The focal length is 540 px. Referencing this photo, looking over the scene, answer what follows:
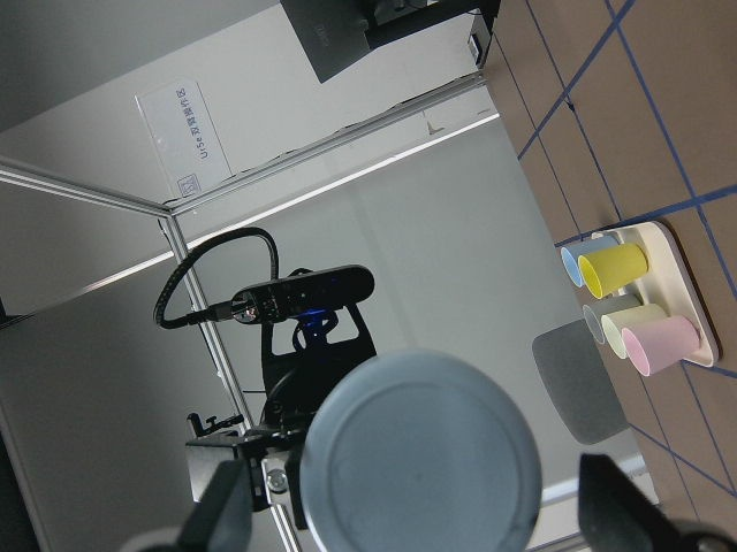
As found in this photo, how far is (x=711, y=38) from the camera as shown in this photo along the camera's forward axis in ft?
1.634

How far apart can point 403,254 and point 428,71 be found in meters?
0.887

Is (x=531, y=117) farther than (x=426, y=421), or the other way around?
(x=531, y=117)

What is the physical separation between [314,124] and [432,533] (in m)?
2.576

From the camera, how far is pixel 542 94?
999 mm

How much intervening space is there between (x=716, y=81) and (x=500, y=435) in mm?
505

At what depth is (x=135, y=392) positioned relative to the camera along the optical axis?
2603 mm

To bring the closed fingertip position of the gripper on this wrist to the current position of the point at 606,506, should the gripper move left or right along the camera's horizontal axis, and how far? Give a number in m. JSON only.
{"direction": "right", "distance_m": 0.044}

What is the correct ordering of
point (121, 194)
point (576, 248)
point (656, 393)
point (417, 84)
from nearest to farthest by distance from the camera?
point (576, 248)
point (656, 393)
point (121, 194)
point (417, 84)

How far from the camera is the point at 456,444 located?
0.589 feet

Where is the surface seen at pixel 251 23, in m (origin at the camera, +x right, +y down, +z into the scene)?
(-0.584, -1.239, 2.620)

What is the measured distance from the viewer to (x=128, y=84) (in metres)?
2.657

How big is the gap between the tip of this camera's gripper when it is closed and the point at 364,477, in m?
0.024

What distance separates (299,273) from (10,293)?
2.884 meters

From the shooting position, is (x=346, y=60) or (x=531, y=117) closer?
(x=531, y=117)

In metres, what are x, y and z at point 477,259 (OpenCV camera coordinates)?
(0.498, -0.079, 2.510)

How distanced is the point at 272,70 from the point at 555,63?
6.595ft

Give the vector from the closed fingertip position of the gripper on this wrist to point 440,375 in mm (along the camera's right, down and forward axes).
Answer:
(12, -24, 21)

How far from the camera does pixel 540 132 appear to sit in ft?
3.599

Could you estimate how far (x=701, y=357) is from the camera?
77.0 cm

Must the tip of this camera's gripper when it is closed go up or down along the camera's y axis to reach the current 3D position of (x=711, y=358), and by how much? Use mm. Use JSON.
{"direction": "down", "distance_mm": 57}

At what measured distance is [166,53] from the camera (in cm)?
264.8

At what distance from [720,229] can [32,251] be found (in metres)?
2.888

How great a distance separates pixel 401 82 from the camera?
2.574m

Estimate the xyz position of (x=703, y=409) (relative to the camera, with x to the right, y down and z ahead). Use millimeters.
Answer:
(530, 214, 851)

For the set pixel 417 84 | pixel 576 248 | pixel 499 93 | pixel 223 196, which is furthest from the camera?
pixel 417 84

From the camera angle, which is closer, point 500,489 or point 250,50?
point 500,489
